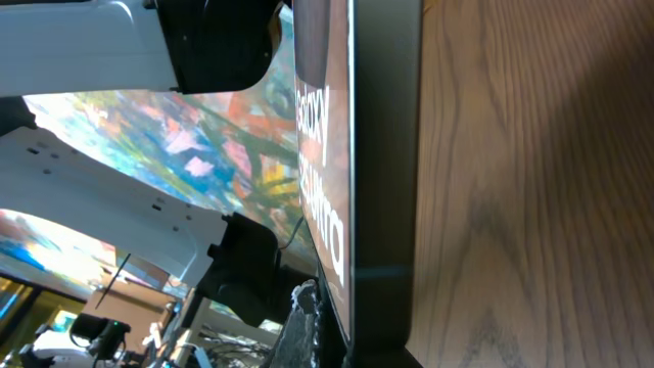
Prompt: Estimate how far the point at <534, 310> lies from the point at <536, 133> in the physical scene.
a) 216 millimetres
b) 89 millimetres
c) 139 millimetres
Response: c

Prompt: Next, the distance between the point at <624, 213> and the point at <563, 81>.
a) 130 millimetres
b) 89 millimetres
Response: a

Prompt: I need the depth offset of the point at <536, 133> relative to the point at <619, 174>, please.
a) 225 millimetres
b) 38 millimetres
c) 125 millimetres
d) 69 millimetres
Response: d

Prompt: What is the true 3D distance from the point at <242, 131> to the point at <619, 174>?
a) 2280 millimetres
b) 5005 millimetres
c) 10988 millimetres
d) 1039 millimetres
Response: d

